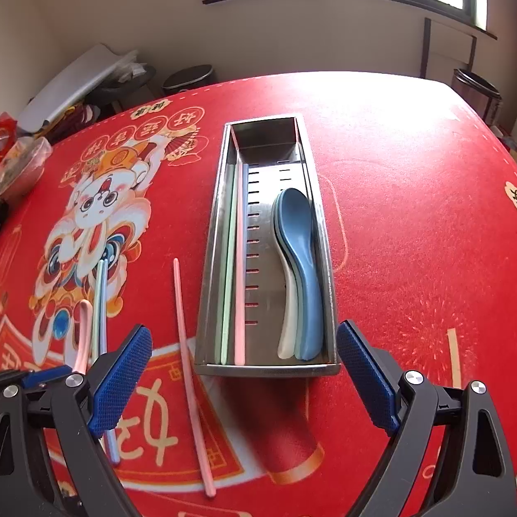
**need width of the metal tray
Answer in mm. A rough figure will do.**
95mm

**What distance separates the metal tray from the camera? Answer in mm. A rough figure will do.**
310mm

